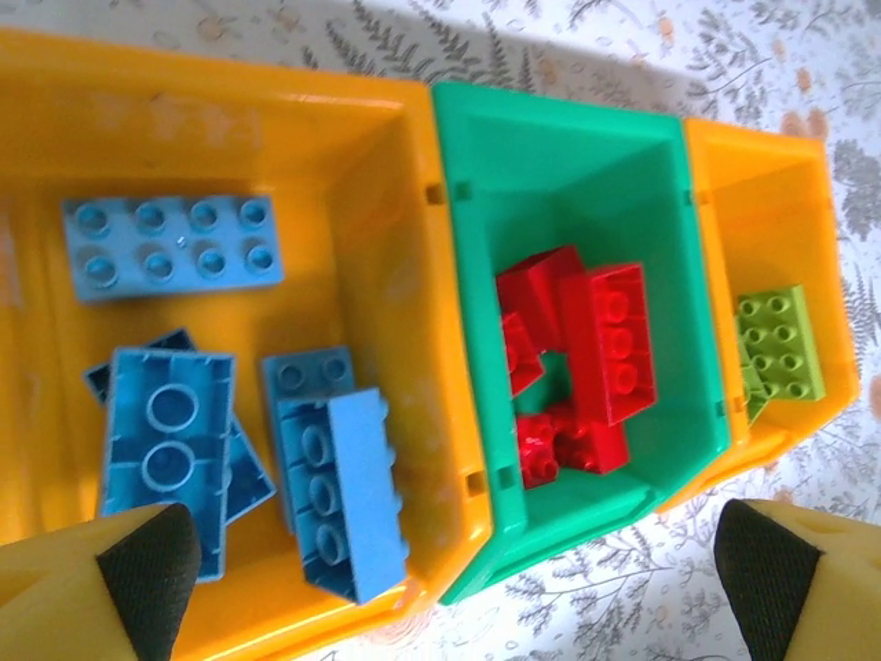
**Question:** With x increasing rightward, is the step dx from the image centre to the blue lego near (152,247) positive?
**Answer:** no

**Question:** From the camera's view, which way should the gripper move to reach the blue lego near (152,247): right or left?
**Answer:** left

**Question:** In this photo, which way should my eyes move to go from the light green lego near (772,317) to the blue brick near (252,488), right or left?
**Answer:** left

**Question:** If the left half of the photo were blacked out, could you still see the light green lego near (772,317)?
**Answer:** yes

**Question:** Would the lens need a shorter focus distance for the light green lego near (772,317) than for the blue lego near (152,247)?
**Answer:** no

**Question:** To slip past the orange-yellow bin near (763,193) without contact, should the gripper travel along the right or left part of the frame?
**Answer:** left

